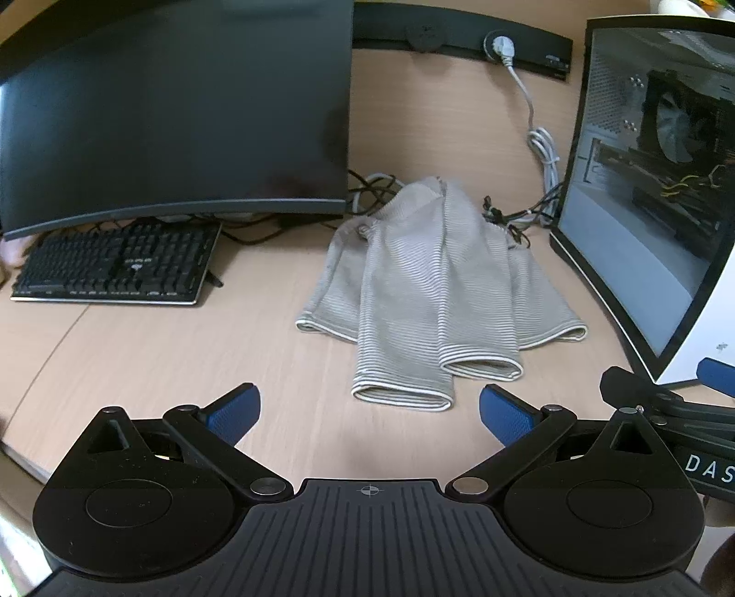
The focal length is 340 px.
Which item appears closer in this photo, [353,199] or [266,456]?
[266,456]

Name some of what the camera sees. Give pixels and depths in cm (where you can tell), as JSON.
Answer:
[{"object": "white computer case", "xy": [657, 193]}, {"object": "striped garment", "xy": [426, 285], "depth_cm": 39.1}, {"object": "wooden desk", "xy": [161, 358], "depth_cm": 32.0}, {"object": "black keyboard", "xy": [120, 264], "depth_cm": 39.6}, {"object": "curved monitor", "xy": [174, 115], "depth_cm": 33.0}, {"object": "black strip", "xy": [459, 39], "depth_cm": 41.1}]

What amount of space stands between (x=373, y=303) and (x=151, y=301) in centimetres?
28.4

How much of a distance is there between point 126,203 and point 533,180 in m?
0.69

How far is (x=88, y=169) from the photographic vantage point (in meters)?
0.35

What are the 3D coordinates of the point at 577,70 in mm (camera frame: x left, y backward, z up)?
(-370, -415, 409)

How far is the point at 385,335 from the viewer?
335 mm

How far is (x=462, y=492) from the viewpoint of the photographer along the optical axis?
0.06 metres

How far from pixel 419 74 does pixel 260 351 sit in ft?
1.59

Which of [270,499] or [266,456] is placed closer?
[270,499]

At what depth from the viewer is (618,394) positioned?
5.06 inches

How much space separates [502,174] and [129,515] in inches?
25.94

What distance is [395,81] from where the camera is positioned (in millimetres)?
479

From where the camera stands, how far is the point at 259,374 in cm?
31.7

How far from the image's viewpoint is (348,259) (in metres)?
0.46

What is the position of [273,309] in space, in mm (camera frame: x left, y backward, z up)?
(110, -396, -7)

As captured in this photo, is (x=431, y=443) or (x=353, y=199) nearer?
(x=431, y=443)

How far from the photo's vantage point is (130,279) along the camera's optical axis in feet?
1.25
